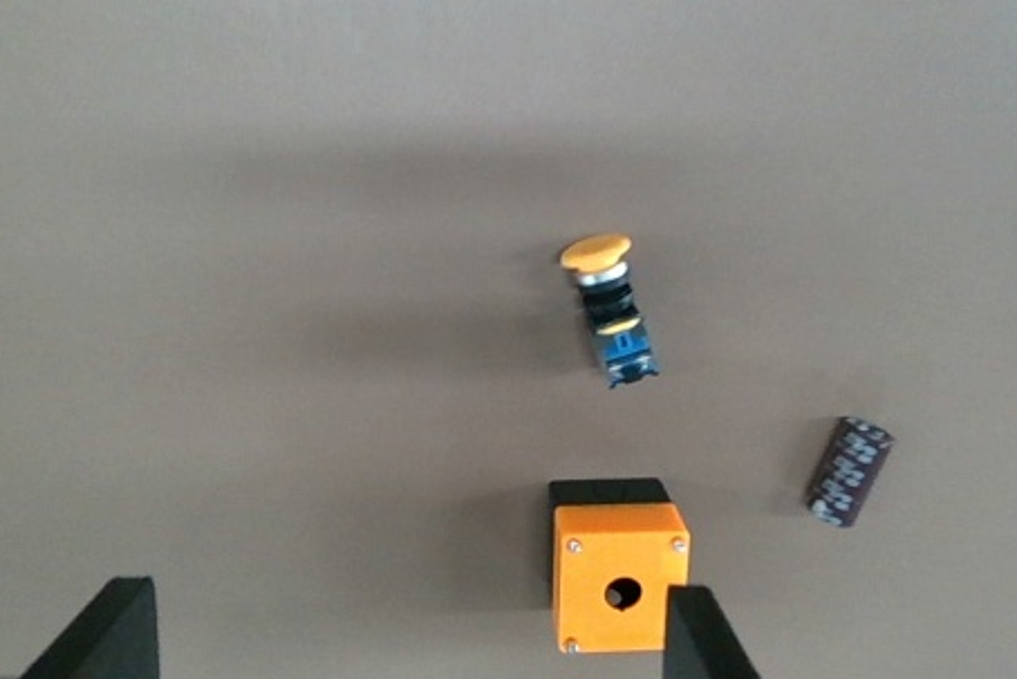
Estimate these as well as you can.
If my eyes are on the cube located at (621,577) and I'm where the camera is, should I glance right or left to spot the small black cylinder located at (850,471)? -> right
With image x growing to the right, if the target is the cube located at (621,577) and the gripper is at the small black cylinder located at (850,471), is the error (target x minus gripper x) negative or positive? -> negative
